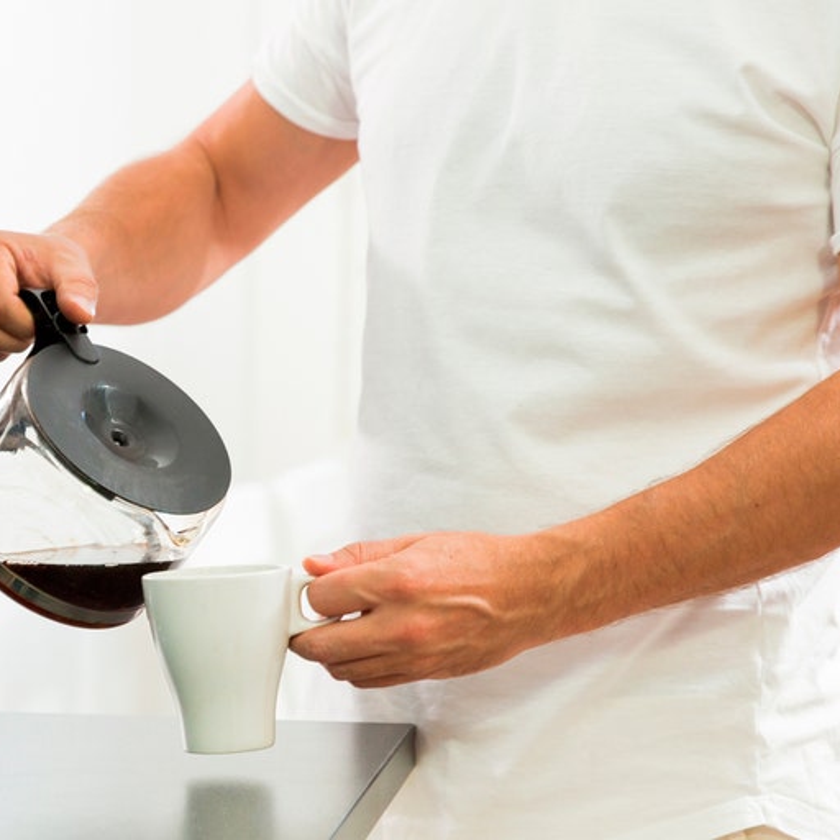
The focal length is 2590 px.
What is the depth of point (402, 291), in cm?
177.2
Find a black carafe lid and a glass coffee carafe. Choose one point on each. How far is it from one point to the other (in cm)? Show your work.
Black carafe lid: at (120, 420), depth ~ 145.2 cm
Glass coffee carafe: at (82, 476), depth ~ 138.4 cm
Offset in the image plane ~ 3.6 cm
Depth offset = 145.2 - 138.4 = 6.8 cm
Total distance = sqrt(offset in the image plane**2 + depth offset**2) = sqrt(3.6**2 + 6.8**2) = 7.7 cm
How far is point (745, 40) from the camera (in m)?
1.64
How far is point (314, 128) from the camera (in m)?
1.98
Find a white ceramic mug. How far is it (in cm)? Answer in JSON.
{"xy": [227, 647], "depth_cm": 140.6}
